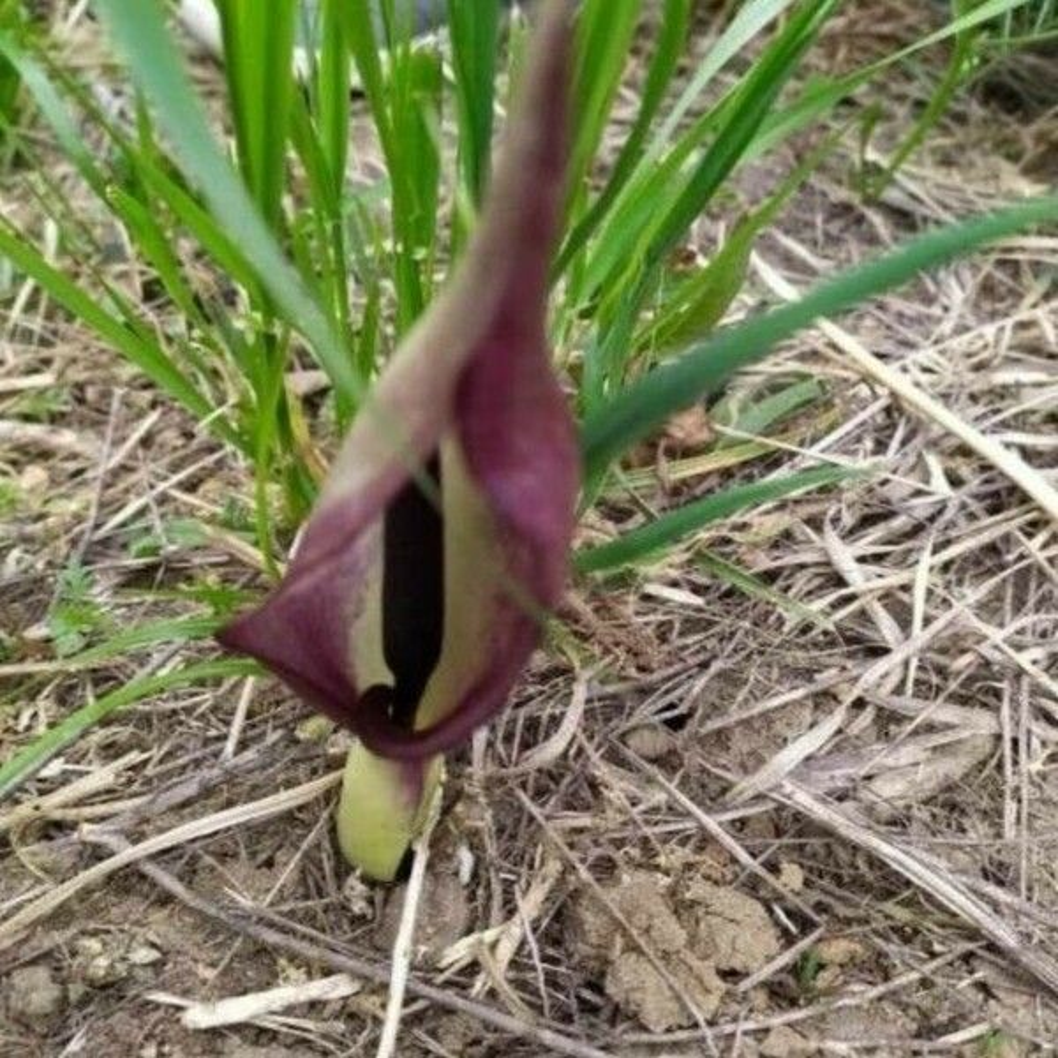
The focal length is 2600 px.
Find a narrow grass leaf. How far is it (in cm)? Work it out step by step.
Location: (699, 519)
Endpoints: (575, 565), (847, 469)
Size in the image = √((847 - 575)² + (565 - 469)²) = 288 px
Physical size ≈ 6.4 cm
Depth = focal length · physical size / size in the image = 2600 · 6.4 / 288 = 57.8 cm
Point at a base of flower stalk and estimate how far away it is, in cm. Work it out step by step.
Location: (383, 810)
Endpoints: (362, 873), (401, 762)
Size in the image = √((401 - 362)² + (873 - 762)²) = 118 px
Physical size ≈ 2.8 cm
Depth = focal length · physical size / size in the image = 2600 · 2.8 / 118 = 61.7 cm
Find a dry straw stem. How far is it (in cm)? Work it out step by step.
Location: (261, 1002)
Endpoints: (145, 997), (360, 984)
Size in the image = √((360 - 145)² + (997 - 984)²) = 215 px
Physical size ≈ 5.0 cm
Depth = focal length · physical size / size in the image = 2600 · 5.0 / 215 = 60.5 cm
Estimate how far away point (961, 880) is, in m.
0.633
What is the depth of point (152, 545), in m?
0.704
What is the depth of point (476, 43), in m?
0.591
